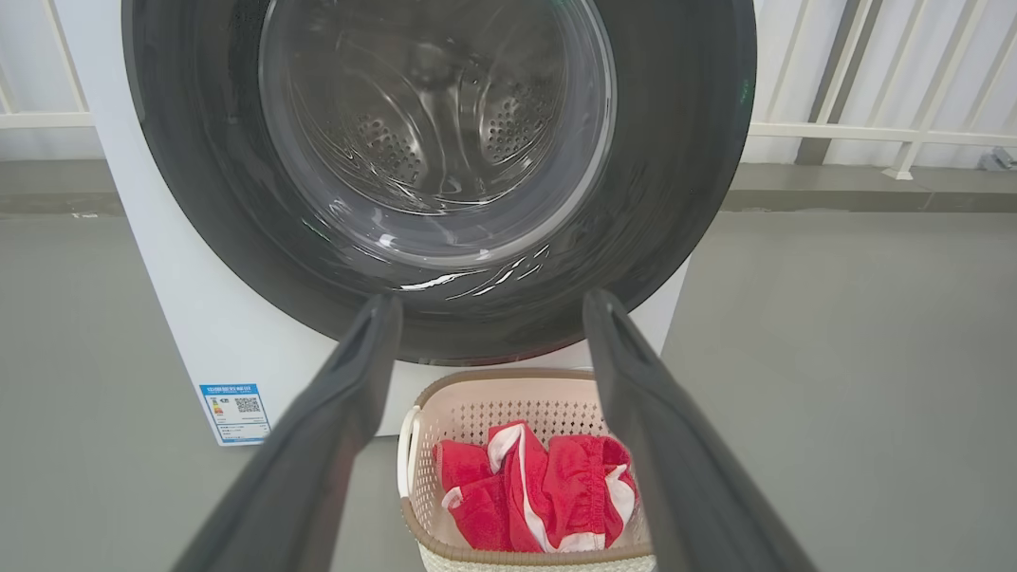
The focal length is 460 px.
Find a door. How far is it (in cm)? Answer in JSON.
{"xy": [671, 138], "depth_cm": 43.3}
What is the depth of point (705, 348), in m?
0.92
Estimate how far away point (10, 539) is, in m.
0.53
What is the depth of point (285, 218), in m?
0.46
